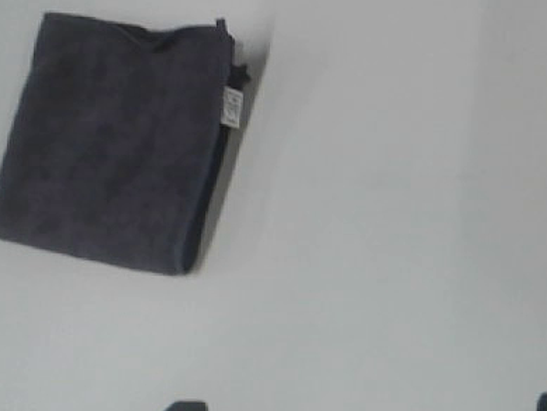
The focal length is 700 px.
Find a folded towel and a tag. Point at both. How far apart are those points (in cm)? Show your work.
Folded towel: at (106, 142), depth ~ 47.5 cm
Tag: at (232, 106), depth ~ 46.7 cm
Difference in the image plane ~ 8.9 cm
Depth difference = 47.5 - 46.7 = 0.8 cm
Total distance = sqrt(difference in the image plane**2 + depth difference**2) = sqrt(8.9**2 + 0.8**2) = 8.9 cm
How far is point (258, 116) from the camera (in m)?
0.482
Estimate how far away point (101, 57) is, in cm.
48.7
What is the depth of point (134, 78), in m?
0.482
